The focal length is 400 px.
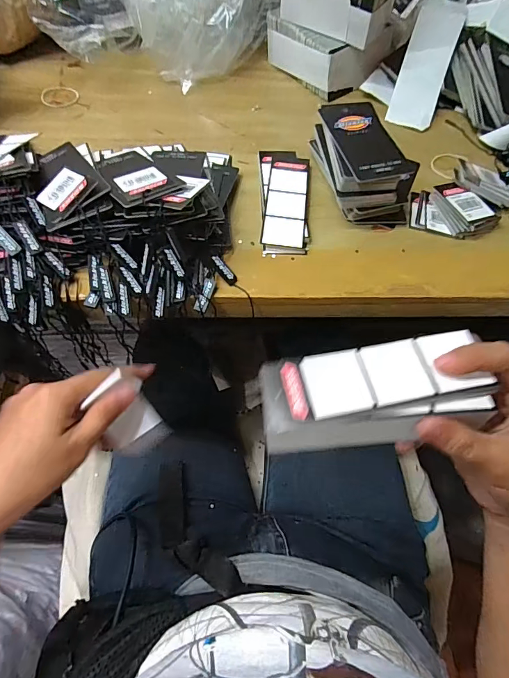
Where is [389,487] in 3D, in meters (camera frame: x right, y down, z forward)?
(0.149, 0.165, 0.444)

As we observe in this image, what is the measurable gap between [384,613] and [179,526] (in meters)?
0.19

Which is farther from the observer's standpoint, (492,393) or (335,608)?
(335,608)

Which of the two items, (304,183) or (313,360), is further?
(304,183)

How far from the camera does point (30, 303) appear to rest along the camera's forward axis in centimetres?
30.4

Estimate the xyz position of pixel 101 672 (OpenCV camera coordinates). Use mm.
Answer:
(-107, 234, 280)

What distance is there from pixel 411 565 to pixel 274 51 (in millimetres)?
607

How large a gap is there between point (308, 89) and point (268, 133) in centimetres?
10.1

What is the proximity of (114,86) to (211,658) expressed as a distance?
55.4 centimetres

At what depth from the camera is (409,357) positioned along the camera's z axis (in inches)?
8.73

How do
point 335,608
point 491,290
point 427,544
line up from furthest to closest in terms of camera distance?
point 427,544, point 491,290, point 335,608

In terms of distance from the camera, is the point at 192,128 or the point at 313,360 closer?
the point at 313,360

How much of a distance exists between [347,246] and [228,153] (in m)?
0.16

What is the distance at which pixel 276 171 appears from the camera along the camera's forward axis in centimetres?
38.5

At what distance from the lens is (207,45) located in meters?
0.45

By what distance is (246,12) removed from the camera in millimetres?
464

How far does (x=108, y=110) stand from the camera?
0.44 metres

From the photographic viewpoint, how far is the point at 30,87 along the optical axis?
0.45 metres

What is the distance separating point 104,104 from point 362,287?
0.36m

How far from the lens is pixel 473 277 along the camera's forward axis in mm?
342

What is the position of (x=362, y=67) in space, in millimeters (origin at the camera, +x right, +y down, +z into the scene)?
(125, -316, 463)

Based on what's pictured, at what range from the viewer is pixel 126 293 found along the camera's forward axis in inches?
12.14

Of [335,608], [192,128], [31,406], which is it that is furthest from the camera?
[192,128]
